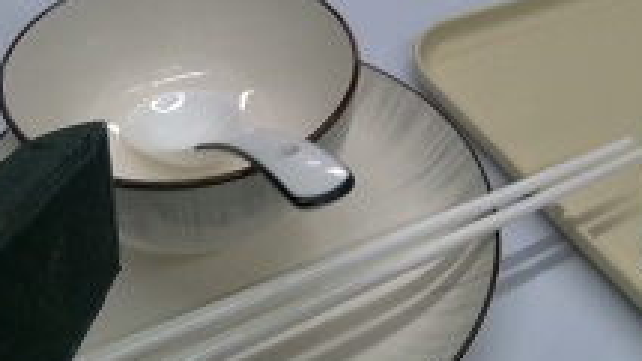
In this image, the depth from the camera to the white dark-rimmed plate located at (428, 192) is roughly ten inches.
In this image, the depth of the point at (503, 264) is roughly ten inches.
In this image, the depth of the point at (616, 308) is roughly nine inches.
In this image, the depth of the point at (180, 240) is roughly eight inches.
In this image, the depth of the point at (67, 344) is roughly three inches.
